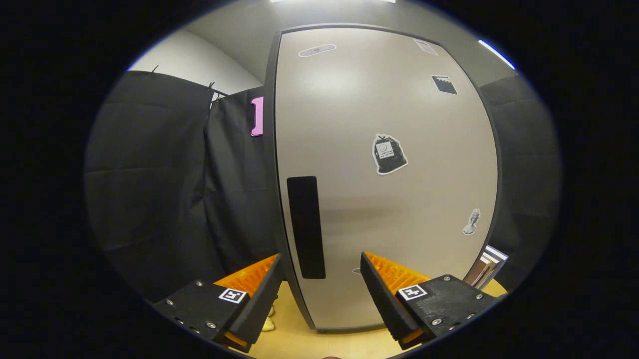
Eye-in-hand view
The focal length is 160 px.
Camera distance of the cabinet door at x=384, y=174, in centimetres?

17.0

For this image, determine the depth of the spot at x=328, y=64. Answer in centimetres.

15.3

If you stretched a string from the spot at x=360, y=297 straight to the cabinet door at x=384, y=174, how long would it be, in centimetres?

21.9

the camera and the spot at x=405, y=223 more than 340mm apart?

No.

